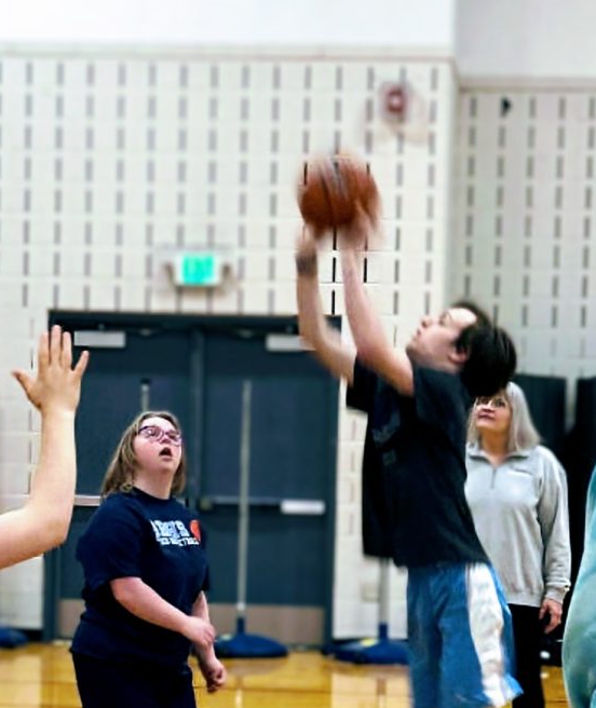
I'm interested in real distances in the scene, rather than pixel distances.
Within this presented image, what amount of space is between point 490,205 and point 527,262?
0.50m

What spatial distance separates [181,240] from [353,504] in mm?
2096

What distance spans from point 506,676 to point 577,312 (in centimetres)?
777

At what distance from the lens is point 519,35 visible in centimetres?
1125

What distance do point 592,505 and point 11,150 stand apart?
845cm

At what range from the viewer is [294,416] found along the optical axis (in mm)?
10616

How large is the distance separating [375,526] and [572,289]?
25.7 feet

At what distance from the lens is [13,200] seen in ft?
34.7

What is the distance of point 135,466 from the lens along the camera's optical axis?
164 inches

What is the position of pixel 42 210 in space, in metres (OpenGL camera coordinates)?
(-1.71, 0.96, -10.58)

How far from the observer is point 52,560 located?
18.8 ft

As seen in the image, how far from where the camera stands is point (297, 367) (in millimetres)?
10502

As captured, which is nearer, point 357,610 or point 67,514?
point 67,514

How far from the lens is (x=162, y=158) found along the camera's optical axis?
1060 centimetres

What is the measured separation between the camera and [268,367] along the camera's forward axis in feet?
34.8

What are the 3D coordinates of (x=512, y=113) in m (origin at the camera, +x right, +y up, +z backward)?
(1.51, 1.70, -11.26)

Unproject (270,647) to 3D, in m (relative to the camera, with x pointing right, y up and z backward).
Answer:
(-0.15, -1.60, -8.65)

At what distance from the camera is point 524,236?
11.2 metres

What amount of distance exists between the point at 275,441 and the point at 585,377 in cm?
206

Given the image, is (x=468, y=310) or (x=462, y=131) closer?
(x=468, y=310)

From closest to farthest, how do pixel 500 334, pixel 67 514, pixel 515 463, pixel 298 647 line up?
pixel 67 514
pixel 500 334
pixel 515 463
pixel 298 647

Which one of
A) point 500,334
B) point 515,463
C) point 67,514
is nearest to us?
point 67,514

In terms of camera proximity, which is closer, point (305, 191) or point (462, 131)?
point (305, 191)
